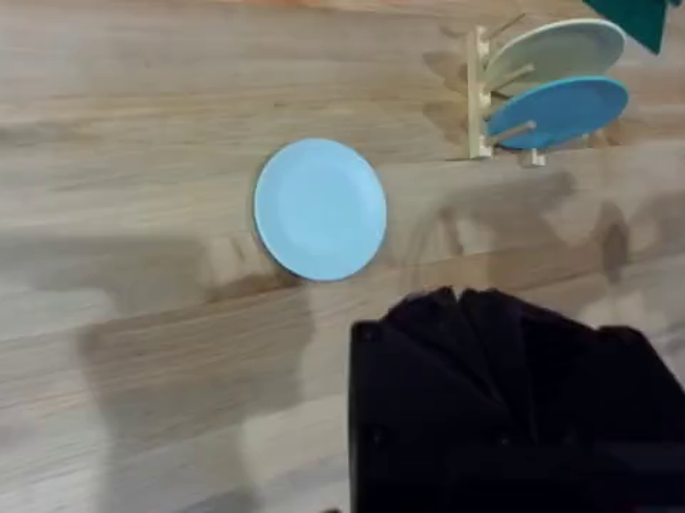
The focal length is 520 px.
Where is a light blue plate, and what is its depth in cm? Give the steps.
Location: (318, 194)
Edges: (320, 138), (320, 280)
Span in the image = 280 - 138 = 142 px
Actual span ≈ 11.4 cm
Depth = focal length × actual span / span in the image = 520 × 11.4 / 142 = 41.7 cm
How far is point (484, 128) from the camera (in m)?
0.484
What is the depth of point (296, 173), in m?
0.412
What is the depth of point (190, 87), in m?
0.387
